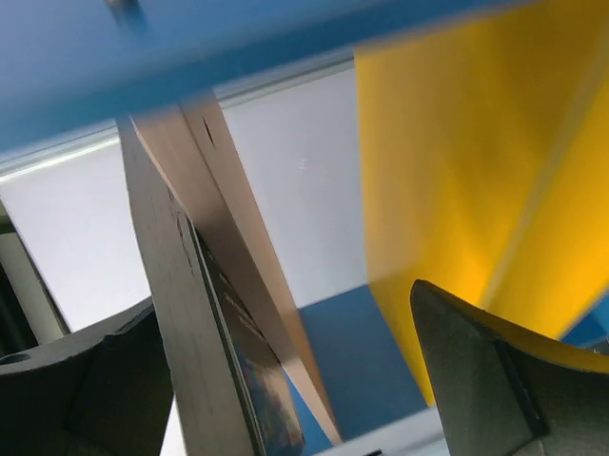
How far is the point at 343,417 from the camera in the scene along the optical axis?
43.6cm

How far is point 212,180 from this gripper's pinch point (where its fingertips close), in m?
0.061

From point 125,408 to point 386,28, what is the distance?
0.318ft

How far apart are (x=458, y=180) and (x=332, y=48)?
15.0 cm

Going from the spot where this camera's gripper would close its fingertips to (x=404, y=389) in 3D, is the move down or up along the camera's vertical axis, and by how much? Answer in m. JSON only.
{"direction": "down", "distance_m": 0.170}

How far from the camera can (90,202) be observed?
82.3 centimetres

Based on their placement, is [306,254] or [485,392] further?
[306,254]

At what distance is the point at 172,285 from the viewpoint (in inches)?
3.80

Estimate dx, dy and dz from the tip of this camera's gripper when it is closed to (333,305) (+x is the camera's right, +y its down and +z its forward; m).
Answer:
(0.038, 0.086, 0.388)

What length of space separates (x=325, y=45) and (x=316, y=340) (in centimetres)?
46.5

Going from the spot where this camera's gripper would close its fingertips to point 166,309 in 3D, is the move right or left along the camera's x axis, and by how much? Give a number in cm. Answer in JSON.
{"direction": "left", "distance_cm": 3.4}

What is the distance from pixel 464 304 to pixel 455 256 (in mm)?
152

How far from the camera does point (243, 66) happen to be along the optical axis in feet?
0.257

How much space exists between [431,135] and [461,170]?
3.0cm

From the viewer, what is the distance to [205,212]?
109 mm

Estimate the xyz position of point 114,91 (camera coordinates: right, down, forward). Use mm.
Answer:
(-39, -28, 74)

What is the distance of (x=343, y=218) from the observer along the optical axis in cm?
90.7

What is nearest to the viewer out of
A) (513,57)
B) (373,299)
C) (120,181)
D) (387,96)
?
(513,57)

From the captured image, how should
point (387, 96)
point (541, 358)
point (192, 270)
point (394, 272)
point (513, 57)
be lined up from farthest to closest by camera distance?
point (394, 272) > point (387, 96) > point (513, 57) > point (192, 270) > point (541, 358)

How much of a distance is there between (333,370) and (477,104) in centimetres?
38.7

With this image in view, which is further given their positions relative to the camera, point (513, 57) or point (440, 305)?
point (513, 57)

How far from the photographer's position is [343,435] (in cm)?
42.5

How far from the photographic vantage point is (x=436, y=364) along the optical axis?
0.101 meters

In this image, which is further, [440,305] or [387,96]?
[387,96]

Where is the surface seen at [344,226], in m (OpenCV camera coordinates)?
(0.089, -0.013, 0.910)

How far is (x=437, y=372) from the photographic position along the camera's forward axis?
10.1 centimetres

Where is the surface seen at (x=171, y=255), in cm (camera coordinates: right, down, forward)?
(-3.6, 0.6, 9.9)
